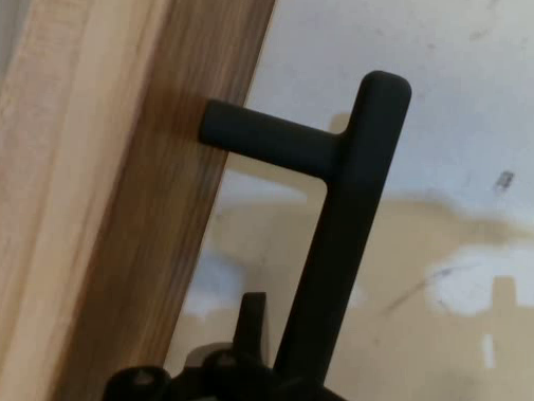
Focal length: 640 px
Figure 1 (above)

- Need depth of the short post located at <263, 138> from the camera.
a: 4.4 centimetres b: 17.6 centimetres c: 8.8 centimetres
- b: 17.6 centimetres
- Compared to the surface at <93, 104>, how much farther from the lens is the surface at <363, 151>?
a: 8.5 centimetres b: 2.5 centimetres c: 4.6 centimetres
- c: 4.6 centimetres
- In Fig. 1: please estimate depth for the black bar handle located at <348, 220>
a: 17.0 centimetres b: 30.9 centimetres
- a: 17.0 centimetres
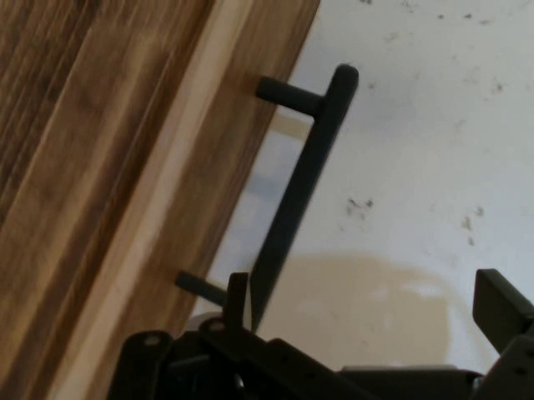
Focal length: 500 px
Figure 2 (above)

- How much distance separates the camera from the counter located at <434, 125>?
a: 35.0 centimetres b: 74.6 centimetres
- a: 35.0 centimetres
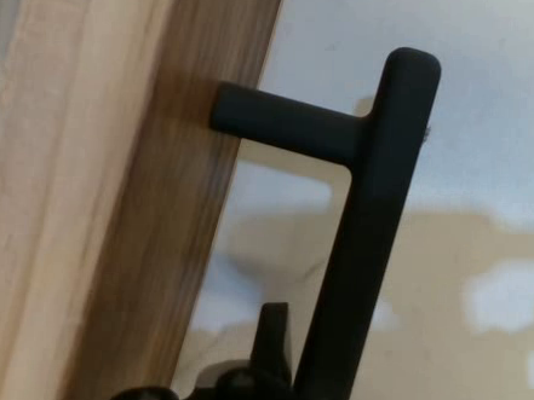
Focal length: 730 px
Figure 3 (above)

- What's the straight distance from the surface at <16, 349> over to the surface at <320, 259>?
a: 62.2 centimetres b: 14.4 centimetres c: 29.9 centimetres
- b: 14.4 centimetres
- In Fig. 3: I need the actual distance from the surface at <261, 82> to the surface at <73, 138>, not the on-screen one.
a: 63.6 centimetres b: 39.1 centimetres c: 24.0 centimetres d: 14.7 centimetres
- d: 14.7 centimetres
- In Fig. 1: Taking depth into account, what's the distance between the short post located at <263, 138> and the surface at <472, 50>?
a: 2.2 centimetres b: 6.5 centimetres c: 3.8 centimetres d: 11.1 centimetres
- d: 11.1 centimetres
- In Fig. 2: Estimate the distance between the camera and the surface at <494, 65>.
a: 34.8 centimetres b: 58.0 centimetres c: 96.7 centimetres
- a: 34.8 centimetres
